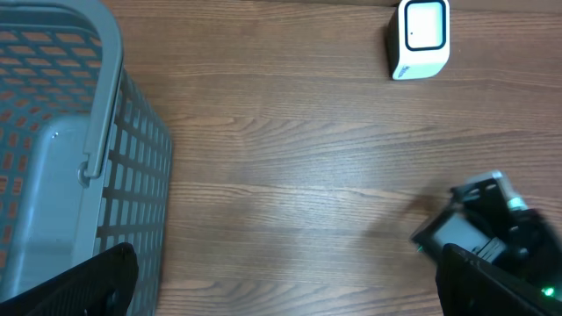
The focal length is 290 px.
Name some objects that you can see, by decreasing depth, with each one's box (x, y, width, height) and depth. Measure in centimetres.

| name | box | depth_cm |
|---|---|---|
| white cube device | [386, 0, 64, 80] | 48.2 |
| blue plastic basket | [0, 0, 172, 315] | 30.0 |

